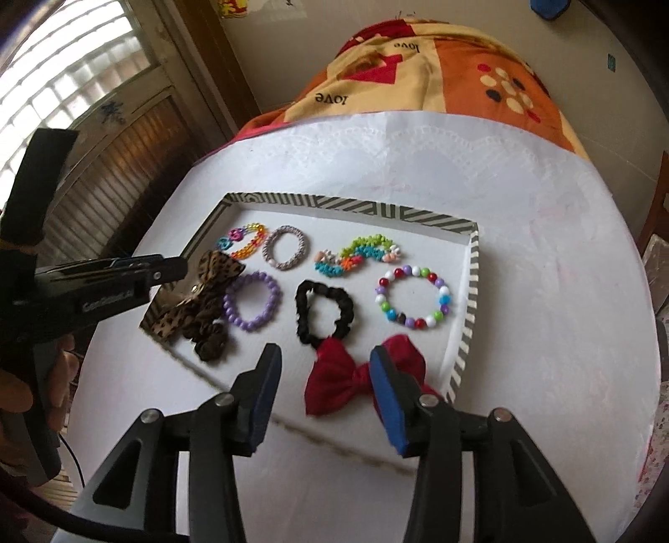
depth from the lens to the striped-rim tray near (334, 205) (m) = 0.281
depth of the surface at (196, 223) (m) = 0.379
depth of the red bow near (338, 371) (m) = 0.194
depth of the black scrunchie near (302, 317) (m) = 0.234
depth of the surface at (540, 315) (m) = 0.184
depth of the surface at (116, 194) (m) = 0.400
